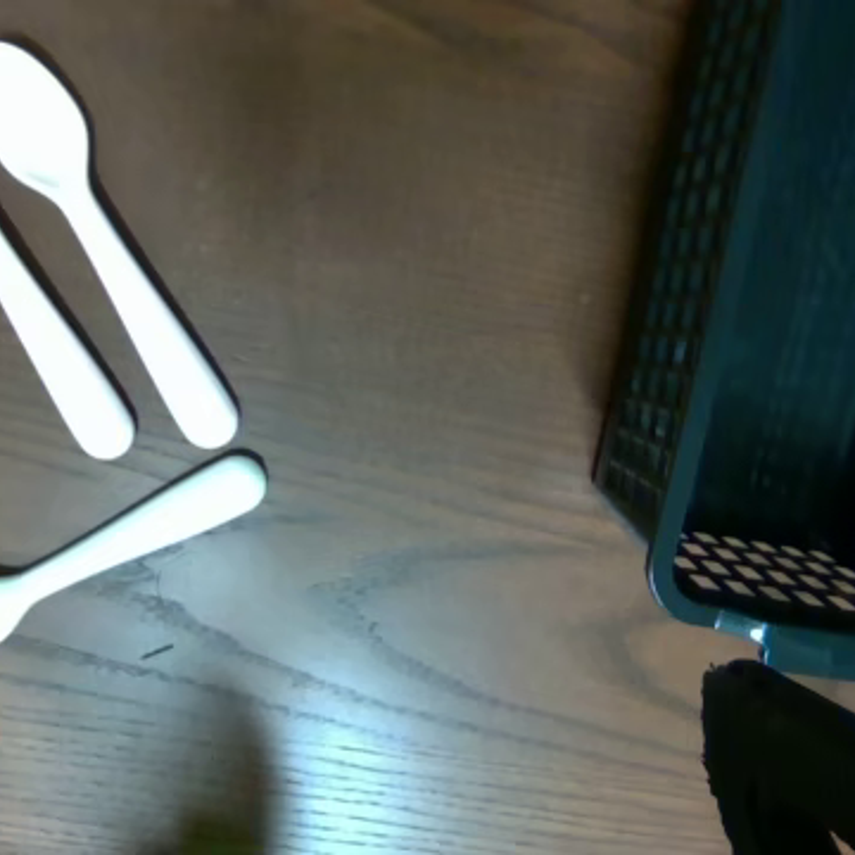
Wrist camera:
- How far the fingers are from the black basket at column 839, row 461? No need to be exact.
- roughly 0.30 metres
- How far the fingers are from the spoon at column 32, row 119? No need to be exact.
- roughly 0.25 metres
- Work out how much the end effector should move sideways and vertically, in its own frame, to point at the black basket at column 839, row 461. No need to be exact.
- 0.20 metres to the right and 0.08 metres down
